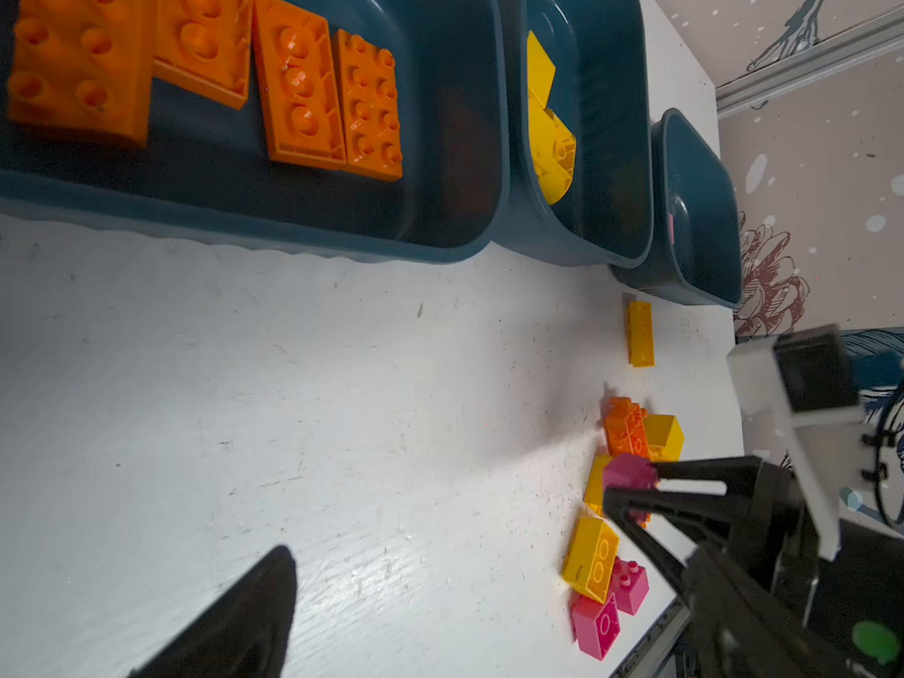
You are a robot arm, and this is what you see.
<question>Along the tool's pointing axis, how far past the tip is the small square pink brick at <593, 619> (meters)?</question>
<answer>0.121 meters</answer>
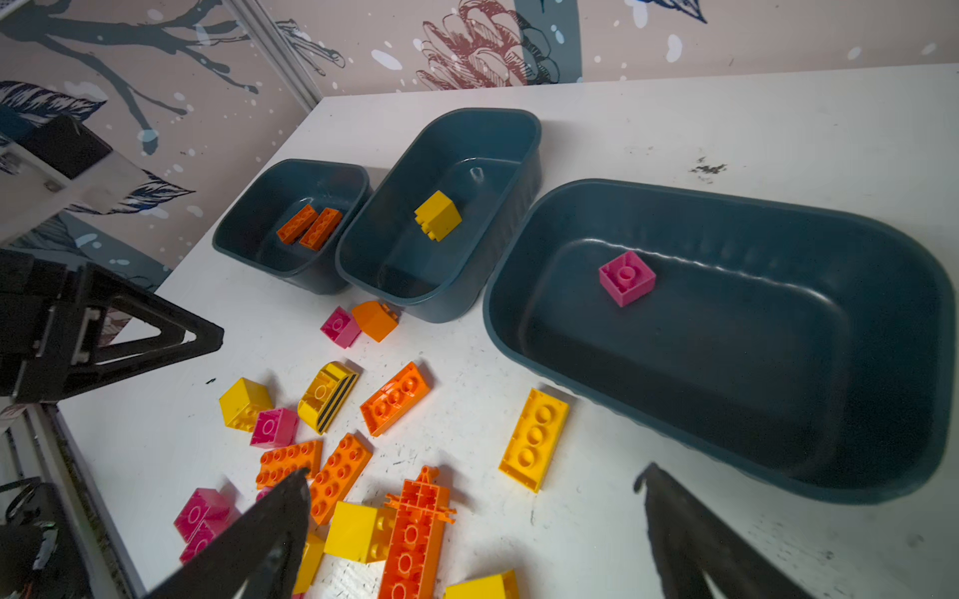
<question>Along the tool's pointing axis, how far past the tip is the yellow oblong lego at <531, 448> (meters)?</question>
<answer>0.116 meters</answer>
